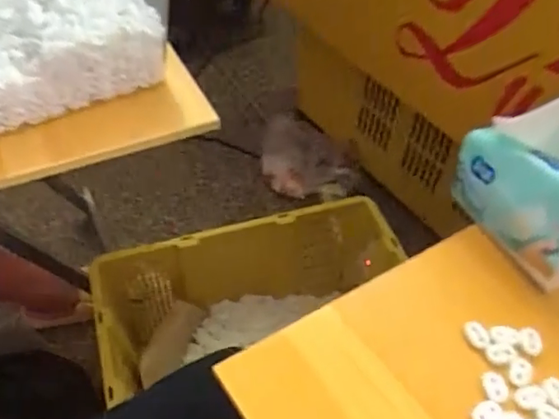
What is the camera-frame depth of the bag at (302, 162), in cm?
127.6
